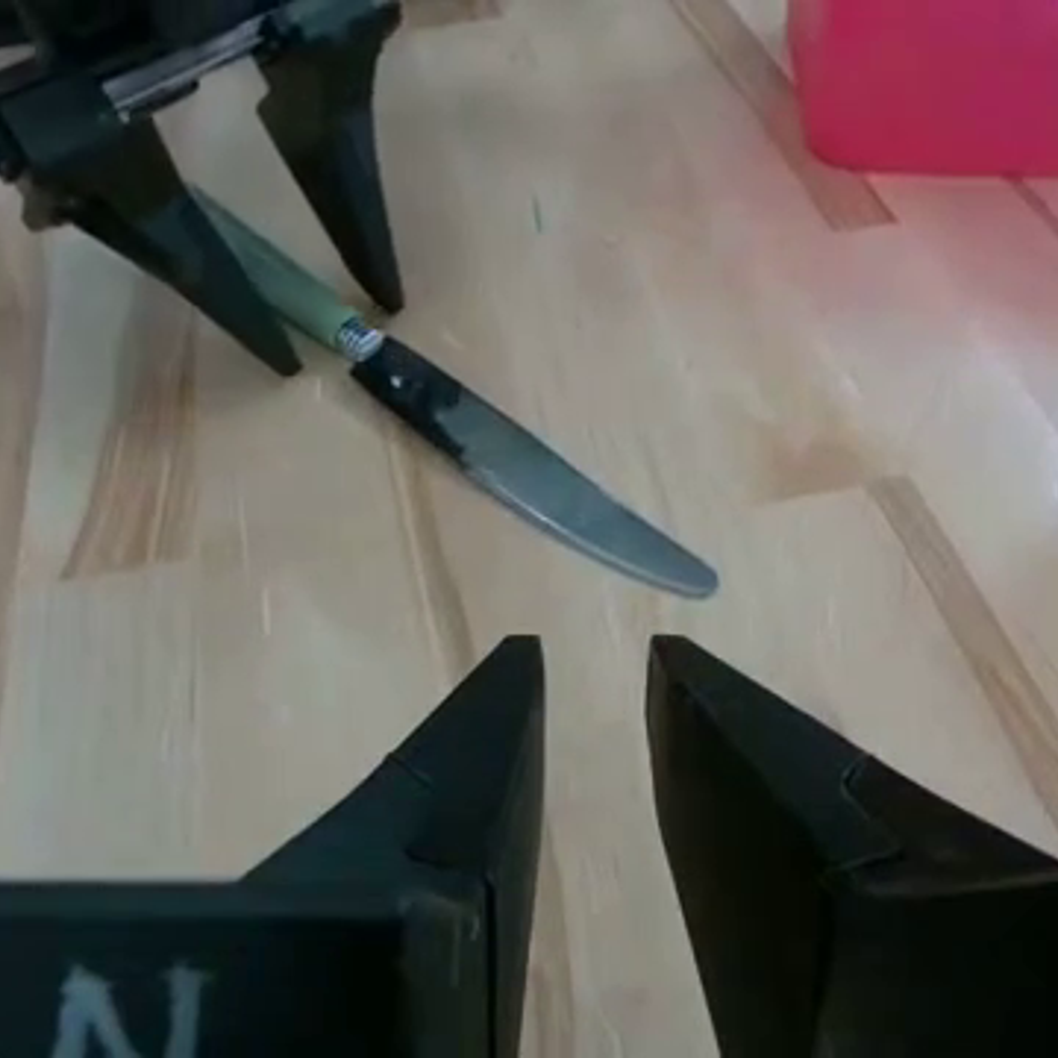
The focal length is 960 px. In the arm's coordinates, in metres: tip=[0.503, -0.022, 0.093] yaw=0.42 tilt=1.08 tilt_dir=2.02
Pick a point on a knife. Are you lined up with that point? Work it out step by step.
Knife: at (501, 454)
Spot straight below the gripper: (603, 942)
Error right in the picture ≈ -0.020 m
Error up in the picture ≈ 0.115 m
Picture right, in the arm's axes = (cos(yaw), sin(yaw)) = (cos(0.42), sin(0.42)) = (0.913, 0.408)
Picture up, in the arm's axes = (-sin(yaw), cos(yaw)) = (-0.408, 0.913)
Move = error right × picture right + error up × picture up = -0.020 × (0.913, 0.408) + 0.115 × (-0.408, 0.913) = (-0.065, 0.097) m
Goal = tip + move = (0.503, -0.022) + (-0.065, 0.097) = (0.438, 0.075) m
Distance to move = √((-0.065)² + 0.097²) = 0.117 m
Lined up (within 0.02 m)? 0.117 ≥ 0.02, so no
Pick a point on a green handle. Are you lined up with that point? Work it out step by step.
Green handle: at (298, 292)
Spot straight below the gripper: (603, 942)
Error right in the picture ≈ -0.078 m
Error up in the picture ≈ 0.172 m
Picture right, in the arm's axes = (cos(yaw), sin(yaw)) = (cos(0.42), sin(0.42)) = (0.913, 0.408)
Picture up, in the arm's axes = (-sin(yaw), cos(yaw)) = (-0.408, 0.913)
Move = error right × picture right + error up × picture up = -0.078 × (0.913, 0.408) + 0.172 × (-0.408, 0.913) = (-0.141, 0.125) m
Goal = tip + move = (0.503, -0.022) + (-0.141, 0.125) = (0.362, 0.103) m
Distance to move = √((-0.141)² + 0.125²) = 0.188 m
Lined up (within 0.02 m)? 0.188 ≥ 0.02, so no
